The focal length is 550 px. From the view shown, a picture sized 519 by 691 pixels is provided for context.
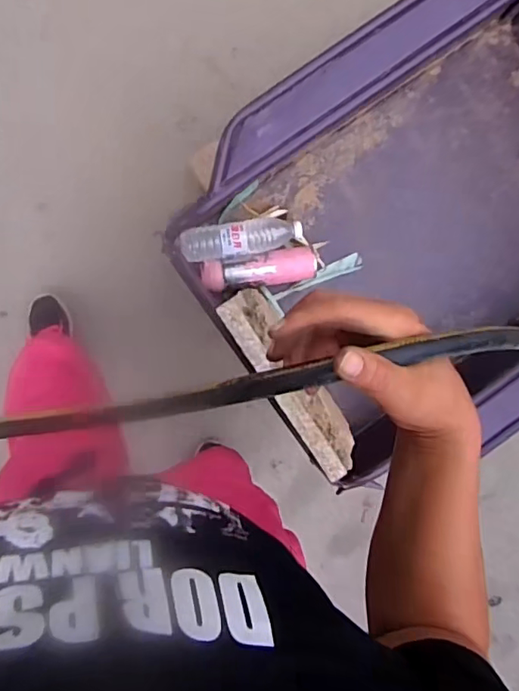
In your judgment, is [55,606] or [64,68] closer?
[55,606]

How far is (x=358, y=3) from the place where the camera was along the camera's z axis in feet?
4.392

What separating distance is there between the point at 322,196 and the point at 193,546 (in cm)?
84.9

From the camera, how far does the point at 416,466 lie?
0.388 m

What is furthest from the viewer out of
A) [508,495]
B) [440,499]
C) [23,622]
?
[508,495]

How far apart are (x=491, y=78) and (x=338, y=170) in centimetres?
33.5

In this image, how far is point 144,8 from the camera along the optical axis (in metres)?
1.356

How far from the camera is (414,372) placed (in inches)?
12.76

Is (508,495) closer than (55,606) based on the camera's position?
No

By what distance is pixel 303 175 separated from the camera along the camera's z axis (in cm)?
101.7

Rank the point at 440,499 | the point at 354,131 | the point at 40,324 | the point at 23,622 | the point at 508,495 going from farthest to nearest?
the point at 508,495
the point at 40,324
the point at 354,131
the point at 440,499
the point at 23,622

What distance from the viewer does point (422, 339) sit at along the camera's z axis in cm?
32.6

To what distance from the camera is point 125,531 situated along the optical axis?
290 mm

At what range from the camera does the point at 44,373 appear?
3.711 feet

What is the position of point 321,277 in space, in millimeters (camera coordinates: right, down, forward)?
(116, -129, 1035)

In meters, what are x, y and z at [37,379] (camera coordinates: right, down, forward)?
(-0.454, 0.070, 1.122)

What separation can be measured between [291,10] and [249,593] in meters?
1.447

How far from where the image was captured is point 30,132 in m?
1.310

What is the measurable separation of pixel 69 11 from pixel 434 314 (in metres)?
1.121

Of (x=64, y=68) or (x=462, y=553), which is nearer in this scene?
(x=462, y=553)

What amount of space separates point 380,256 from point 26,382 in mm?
751

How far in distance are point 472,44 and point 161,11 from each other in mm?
772

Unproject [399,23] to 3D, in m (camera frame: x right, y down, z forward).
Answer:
(0.210, -0.483, 0.822)
